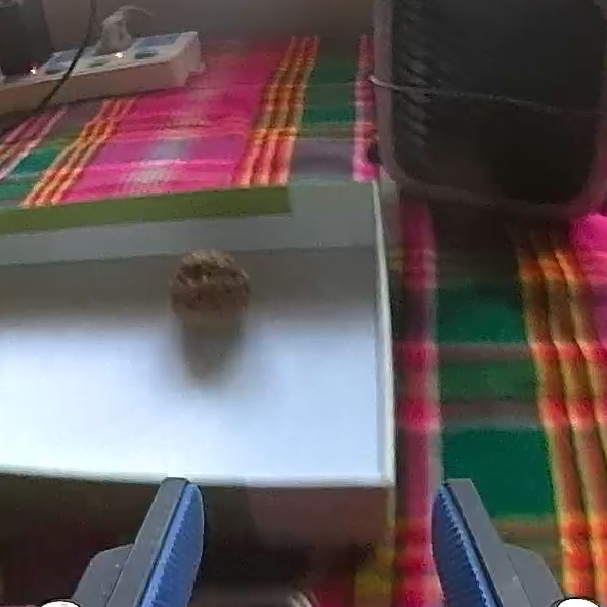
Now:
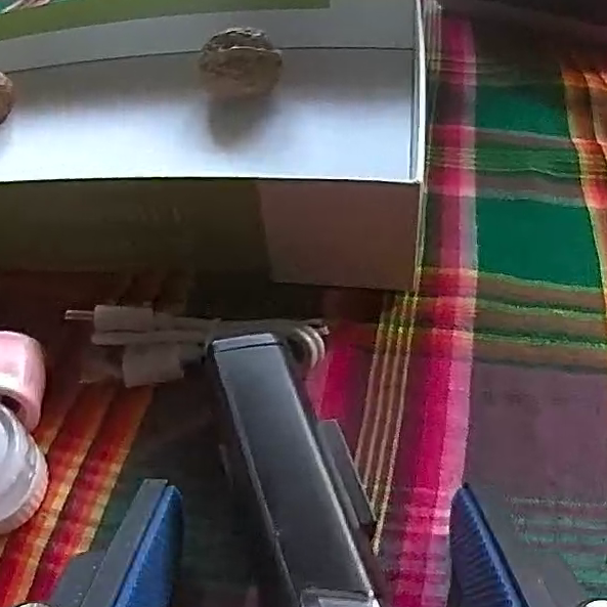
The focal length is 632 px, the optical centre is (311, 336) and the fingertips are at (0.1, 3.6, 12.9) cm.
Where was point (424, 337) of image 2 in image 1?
[400, 588]
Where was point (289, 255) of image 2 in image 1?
[275, 531]
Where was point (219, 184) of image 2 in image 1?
[209, 489]
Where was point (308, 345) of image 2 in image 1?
out of view
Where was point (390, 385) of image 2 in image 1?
out of view
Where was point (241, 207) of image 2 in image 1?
[228, 498]
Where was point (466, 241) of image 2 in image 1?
[433, 483]
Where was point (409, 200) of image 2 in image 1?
[381, 494]
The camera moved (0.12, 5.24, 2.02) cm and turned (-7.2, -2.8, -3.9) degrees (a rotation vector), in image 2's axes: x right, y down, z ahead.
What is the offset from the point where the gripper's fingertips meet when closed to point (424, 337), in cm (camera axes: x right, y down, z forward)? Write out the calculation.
Match in image 1: (400, 588)
Lens distortion: too large to triangulate
Estimated depth ~ 15.6 cm
Right of the camera = (x - centre x) * depth / focal length = (424 - 311) * 15.6 / 632 = 2.8 cm
Down from the camera = (y - centre y) * depth / focal length = (337 - 336) * 15.6 / 632 = 0.0 cm
Offset = (right, down, depth) - fingertips = (2.8, 0.0, 15.6) - (0.1, 3.6, 12.9) = (2.7, -3.6, 2.7) cm
Is that point where the fingertips would close? no
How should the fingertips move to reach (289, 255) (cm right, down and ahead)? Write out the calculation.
Match in image 1: (275, 531)
Lens distortion: small
With the camera's turn undone = (275, 531) rotated by (7.2, 2.8, 3.9) degrees = (296, 445)
Parallax in y = 445 - 255 = 190 px
Pixels from centre = 445 - 336 = 109 px
Depth = (focal length * move down - pixels from centre * move ahead) / parallax = (632 * 5.24 - 109 * 2.02) / 190 = (3311.68 - 220.18) / 190 = 3091.5 / 190 = 16.3 cm
Right of the camera = (x - centre x) * depth / focal length = (289 - 311) * 16.3 / 632 = -0.6 cm
Down from the camera = (y - centre y) * depth / focal length = (255 - 336) * 16.3 / 632 = -2.1 cm
Offset = (right, down, depth) - fingertips = (-0.6, -2.1, 16.3) - (0.1, 3.6, 12.9) = (-0.7, -5.7, 3.4) cm
Is that point where the fingertips would close? no
